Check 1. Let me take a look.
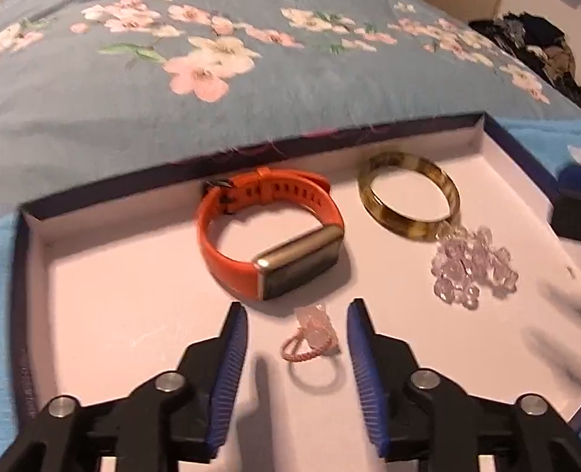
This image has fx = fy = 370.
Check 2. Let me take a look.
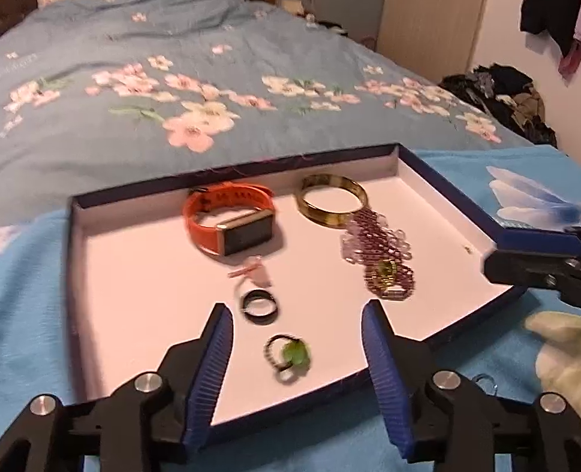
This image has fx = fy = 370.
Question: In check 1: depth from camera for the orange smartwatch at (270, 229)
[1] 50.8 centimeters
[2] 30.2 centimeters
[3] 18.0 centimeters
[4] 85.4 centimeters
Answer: [3] 18.0 centimeters

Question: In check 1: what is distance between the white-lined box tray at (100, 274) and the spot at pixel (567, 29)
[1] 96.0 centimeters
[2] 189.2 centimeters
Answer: [2] 189.2 centimeters

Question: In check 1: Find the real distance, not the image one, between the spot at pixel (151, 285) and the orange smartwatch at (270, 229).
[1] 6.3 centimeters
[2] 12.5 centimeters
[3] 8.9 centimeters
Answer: [1] 6.3 centimeters

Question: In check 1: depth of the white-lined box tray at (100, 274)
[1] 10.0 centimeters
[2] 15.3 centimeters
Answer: [2] 15.3 centimeters

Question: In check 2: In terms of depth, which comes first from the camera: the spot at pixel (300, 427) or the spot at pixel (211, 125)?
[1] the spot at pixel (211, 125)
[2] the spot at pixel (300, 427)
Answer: [2] the spot at pixel (300, 427)

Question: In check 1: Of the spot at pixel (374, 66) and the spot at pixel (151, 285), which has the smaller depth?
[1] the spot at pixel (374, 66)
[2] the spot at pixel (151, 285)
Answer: [2] the spot at pixel (151, 285)

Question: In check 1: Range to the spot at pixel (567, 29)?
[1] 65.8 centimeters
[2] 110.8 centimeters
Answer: [2] 110.8 centimeters

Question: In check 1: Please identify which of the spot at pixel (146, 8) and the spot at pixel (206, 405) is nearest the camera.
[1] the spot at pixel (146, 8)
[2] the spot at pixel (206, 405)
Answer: [2] the spot at pixel (206, 405)

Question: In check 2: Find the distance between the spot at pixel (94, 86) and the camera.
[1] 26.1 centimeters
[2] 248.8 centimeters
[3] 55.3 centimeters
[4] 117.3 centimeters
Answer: [3] 55.3 centimeters

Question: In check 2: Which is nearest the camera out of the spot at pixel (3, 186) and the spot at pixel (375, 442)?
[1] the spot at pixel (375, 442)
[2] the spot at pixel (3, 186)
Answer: [1] the spot at pixel (375, 442)

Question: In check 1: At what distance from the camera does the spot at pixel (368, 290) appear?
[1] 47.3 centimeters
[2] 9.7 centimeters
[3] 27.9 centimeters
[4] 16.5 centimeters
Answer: [4] 16.5 centimeters

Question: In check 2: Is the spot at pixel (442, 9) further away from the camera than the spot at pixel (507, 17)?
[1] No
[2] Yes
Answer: [2] Yes

